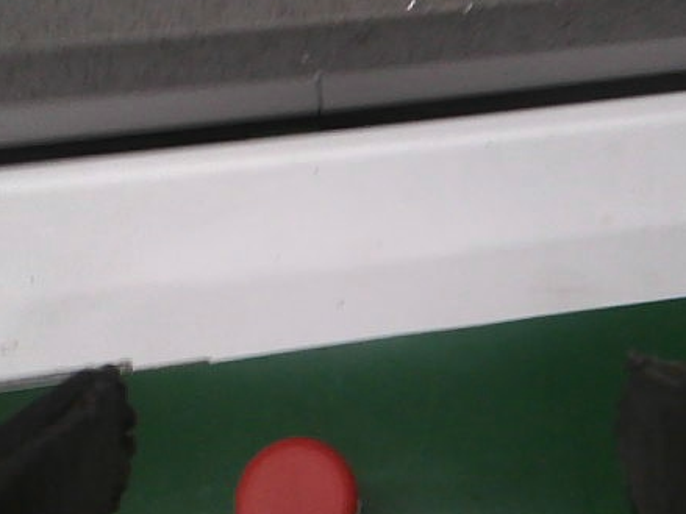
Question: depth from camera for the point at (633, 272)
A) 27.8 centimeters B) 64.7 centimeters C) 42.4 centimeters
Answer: C

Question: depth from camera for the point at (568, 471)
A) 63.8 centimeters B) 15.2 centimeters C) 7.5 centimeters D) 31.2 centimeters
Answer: D

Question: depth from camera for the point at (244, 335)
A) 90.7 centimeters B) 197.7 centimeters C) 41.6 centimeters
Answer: C

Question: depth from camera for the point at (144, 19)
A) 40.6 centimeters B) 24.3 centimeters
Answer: A

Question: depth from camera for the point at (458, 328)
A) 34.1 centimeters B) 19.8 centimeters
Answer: A

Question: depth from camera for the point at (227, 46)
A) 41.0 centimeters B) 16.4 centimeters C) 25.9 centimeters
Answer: A

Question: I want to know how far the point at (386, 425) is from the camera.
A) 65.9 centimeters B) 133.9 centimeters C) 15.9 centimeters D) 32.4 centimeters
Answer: D

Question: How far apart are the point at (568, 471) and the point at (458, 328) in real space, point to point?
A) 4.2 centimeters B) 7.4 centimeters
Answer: B

